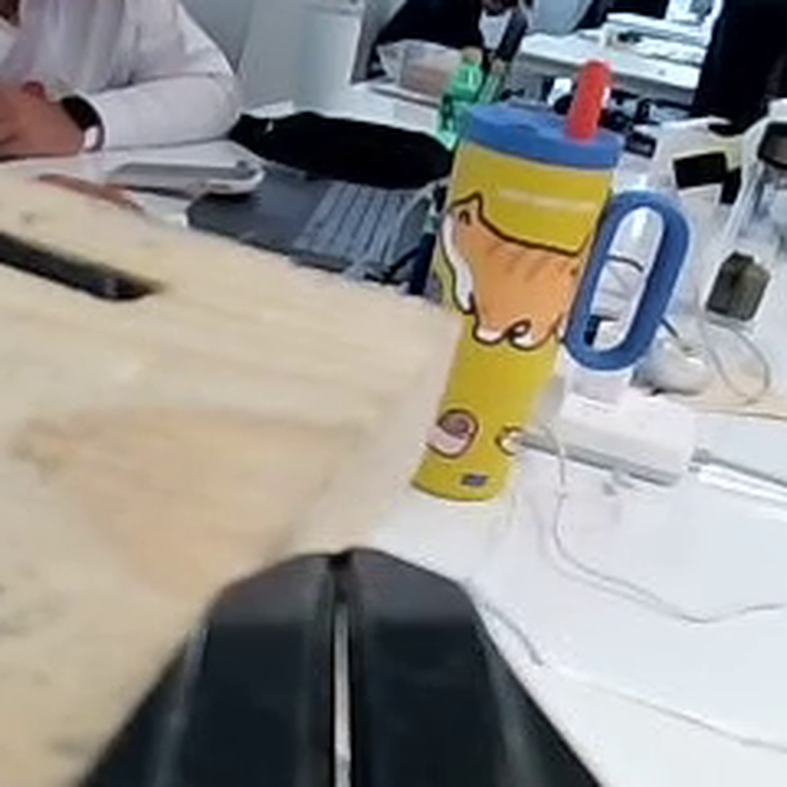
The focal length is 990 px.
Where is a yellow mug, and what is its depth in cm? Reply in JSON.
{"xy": [532, 218], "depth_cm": 49.4}
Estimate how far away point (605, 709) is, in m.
0.438
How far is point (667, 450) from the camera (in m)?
0.639
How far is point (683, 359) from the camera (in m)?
0.784
